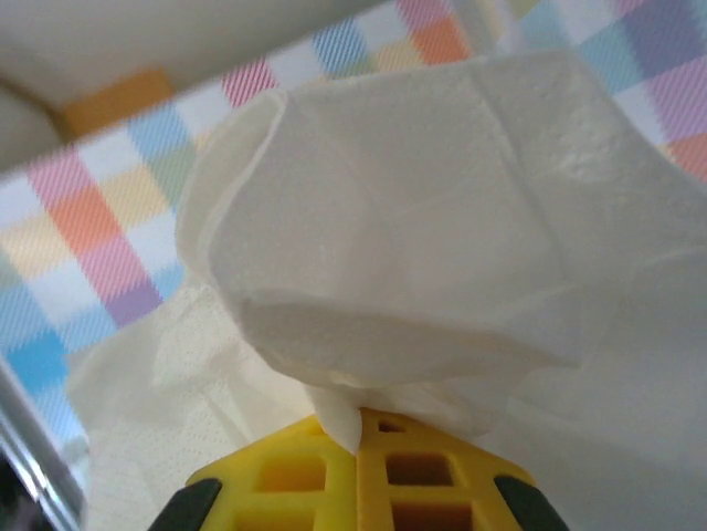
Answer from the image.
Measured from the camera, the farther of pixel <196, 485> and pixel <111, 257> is pixel <111, 257>.
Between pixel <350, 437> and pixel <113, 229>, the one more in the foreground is pixel <350, 437>.
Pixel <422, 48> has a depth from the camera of 78.7 cm.
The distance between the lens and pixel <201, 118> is 73.4 cm.
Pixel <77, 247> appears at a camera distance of 70.8 cm.
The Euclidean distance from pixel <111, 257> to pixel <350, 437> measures 75.8 cm.
